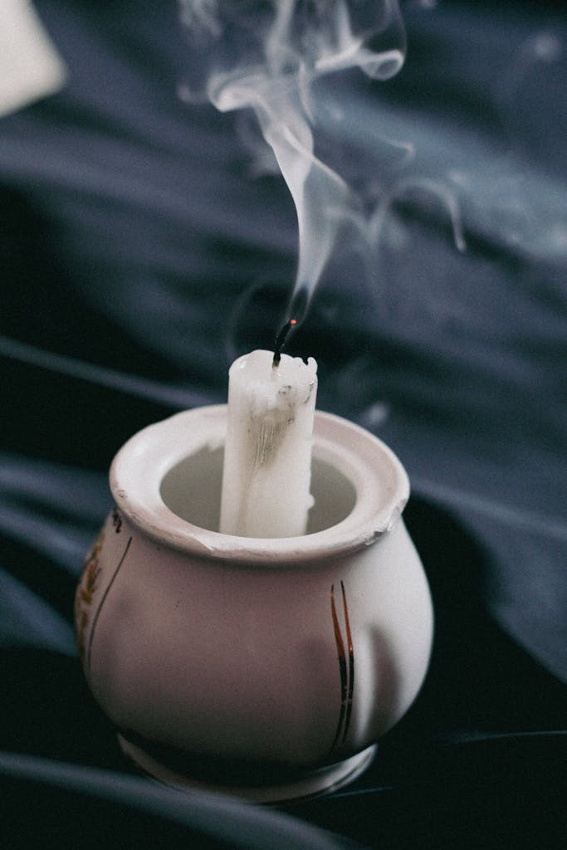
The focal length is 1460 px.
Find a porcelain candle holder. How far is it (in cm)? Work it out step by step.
Position in the image: (252, 616)
Opposite edges: (208, 409), (293, 797)
Size in the image = √((293 - 208)² + (797 - 409)²) = 397 px
True size ≈ 9.7 cm
Depth = focal length × true size / size in the image = 1460 × 9.7 / 397 = 35.7 cm
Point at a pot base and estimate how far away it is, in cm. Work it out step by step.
Position in the image: (261, 791)
Opposite edges: (124, 753), (351, 781)
Size in the image = √((351 - 124)² + (781 - 753)²) = 229 px
True size ≈ 5.9 cm
Depth = focal length × true size / size in the image = 1460 × 5.9 / 229 = 37.6 cm
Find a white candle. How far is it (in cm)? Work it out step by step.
Position in the image: (268, 446)
Opposite edges: (261, 535), (273, 354)
Size in the image = √((273 - 261)² + (535 - 354)²) = 181 px
True size ≈ 4.6 cm
Depth = focal length × true size / size in the image = 1460 × 4.6 / 181 = 37.1 cm
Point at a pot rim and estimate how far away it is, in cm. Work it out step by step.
Position in the image: (214, 544)
Opposite edges: (109, 481), (408, 496)
Size in the image = √((408 - 109)² + (496 - 481)²) = 299 px
True size ≈ 7.6 cm
Depth = focal length × true size / size in the image = 1460 × 7.6 / 299 = 37.1 cm
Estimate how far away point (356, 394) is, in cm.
54.2
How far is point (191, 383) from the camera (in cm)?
53.8
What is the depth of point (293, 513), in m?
0.38
